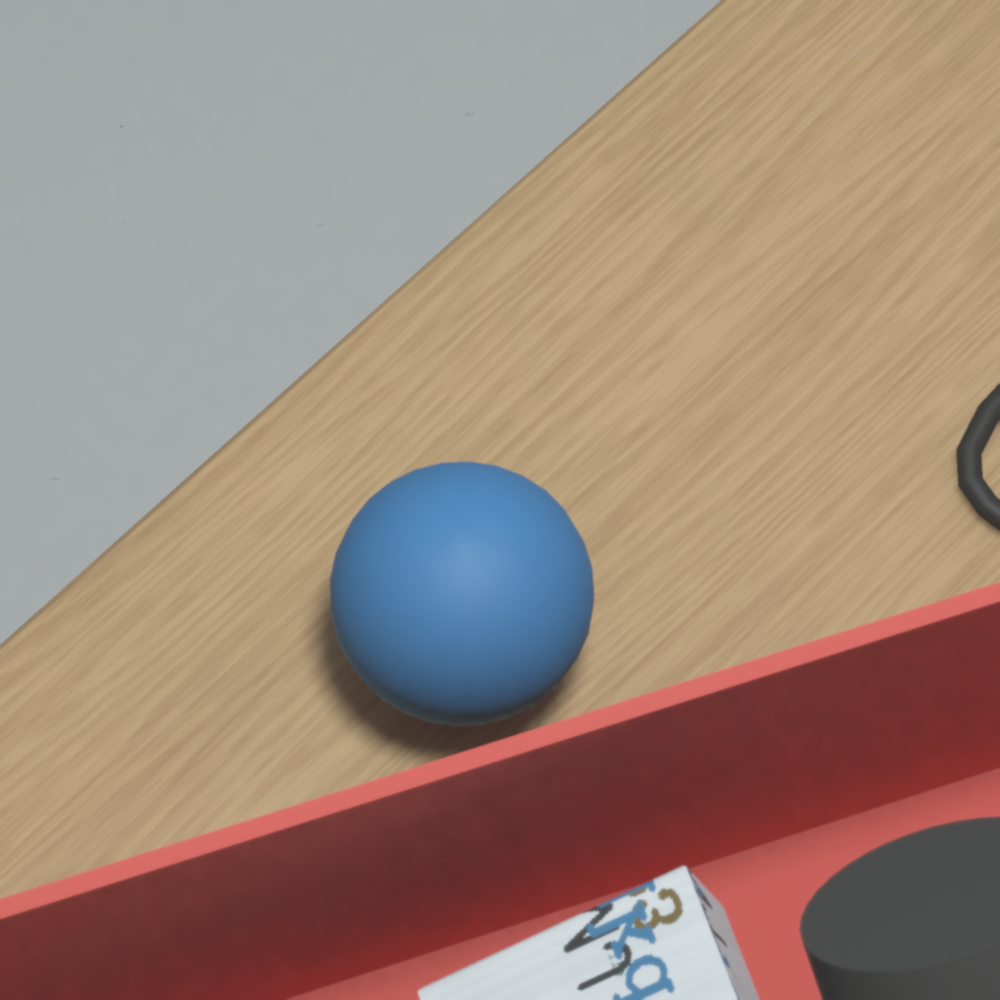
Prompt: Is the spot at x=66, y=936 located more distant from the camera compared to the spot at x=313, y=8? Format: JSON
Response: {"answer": false}

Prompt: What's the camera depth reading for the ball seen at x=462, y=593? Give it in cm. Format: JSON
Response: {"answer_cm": 92.9}

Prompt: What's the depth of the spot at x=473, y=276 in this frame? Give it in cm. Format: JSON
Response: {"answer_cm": 103.9}

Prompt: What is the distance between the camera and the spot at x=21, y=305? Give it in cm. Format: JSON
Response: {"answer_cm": 187.7}

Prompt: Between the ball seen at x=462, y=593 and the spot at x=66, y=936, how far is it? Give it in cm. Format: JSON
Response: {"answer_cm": 13.6}

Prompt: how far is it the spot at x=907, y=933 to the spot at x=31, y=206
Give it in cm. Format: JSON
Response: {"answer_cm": 119.6}

